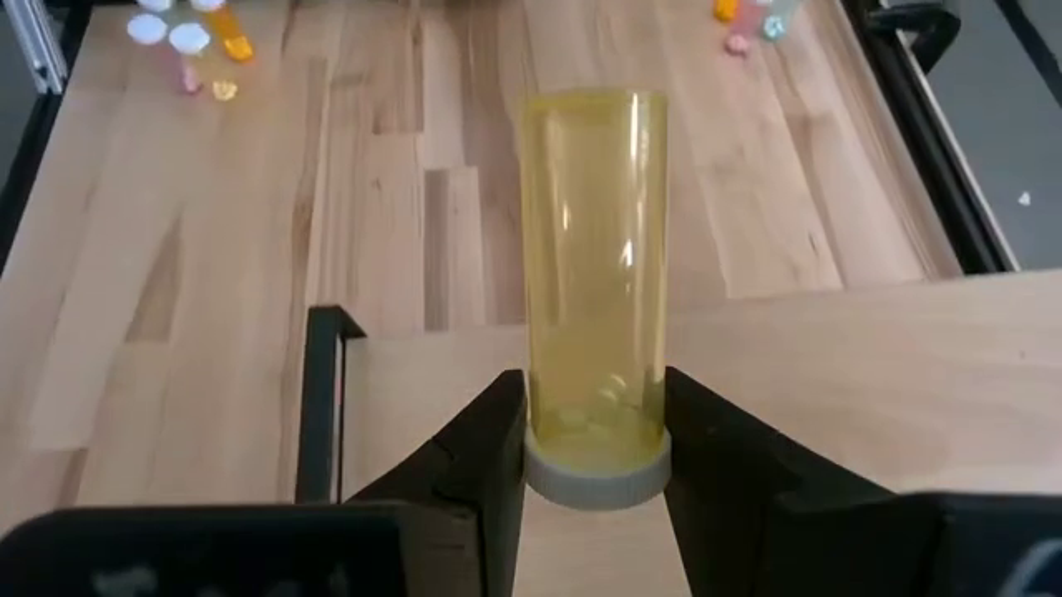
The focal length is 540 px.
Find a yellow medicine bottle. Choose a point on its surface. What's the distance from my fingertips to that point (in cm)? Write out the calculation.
Where the fingertips would meet: pixel (594, 390), depth ≈ 10.9 cm
Yellow medicine bottle: pixel (596, 289), depth ≈ 8.9 cm
Ahead = object depth - fingertip depth = 8.9 - 10.9 = -2.0 cm
Right of the fingertips ≈ -0.1 cm
Down from the fingertips ≈ -2.0 cm
Straight-line distance = √(ahead² + right² + down²) = √((-2.0)² + (-0.1)² + (-2.0)²) = 2.8 cm
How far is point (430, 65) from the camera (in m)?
0.483
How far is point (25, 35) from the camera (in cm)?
45.8
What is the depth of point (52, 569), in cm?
3.5
